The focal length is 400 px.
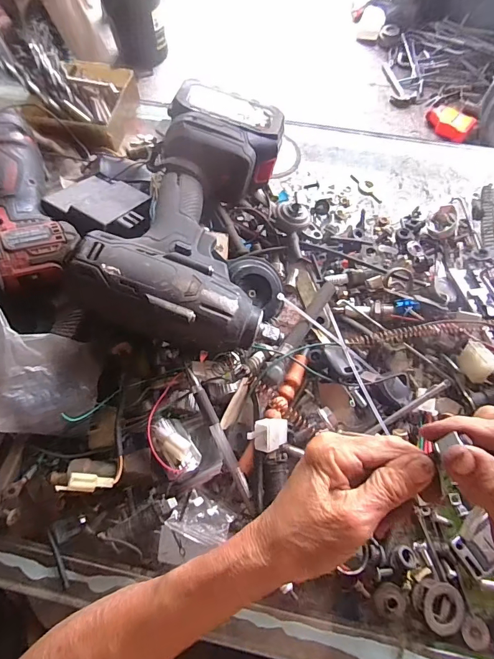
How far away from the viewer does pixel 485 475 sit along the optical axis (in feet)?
0.691

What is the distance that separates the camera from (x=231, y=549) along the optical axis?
245 mm

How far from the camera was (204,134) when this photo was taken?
36.8 centimetres

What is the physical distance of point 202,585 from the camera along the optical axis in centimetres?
24.2

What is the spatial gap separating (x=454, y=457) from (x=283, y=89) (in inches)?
92.65

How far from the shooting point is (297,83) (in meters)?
2.151

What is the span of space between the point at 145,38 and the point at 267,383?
2.230m

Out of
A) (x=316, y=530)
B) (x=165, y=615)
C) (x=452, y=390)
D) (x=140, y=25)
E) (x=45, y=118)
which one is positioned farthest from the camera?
(x=140, y=25)

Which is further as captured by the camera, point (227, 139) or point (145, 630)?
point (227, 139)

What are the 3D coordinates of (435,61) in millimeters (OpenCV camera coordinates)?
(980, -1395, 2067)

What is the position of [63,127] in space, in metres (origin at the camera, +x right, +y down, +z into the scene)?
(-0.209, -0.230, 0.453)

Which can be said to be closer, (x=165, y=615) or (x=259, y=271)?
(x=165, y=615)

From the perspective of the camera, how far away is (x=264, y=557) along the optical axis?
23.1 centimetres

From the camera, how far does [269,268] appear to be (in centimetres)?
38.2

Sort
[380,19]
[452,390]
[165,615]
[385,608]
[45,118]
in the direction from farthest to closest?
[380,19] → [45,118] → [452,390] → [385,608] → [165,615]

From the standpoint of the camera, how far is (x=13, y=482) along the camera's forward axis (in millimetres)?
314

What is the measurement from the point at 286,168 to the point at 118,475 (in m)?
0.376

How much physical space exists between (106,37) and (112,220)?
7.647 ft

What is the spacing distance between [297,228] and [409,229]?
124 mm

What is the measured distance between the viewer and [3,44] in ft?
5.290

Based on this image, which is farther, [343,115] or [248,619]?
[343,115]

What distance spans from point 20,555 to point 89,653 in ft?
0.363

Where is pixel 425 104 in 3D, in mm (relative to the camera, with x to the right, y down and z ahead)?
(892, -1126, 1987)
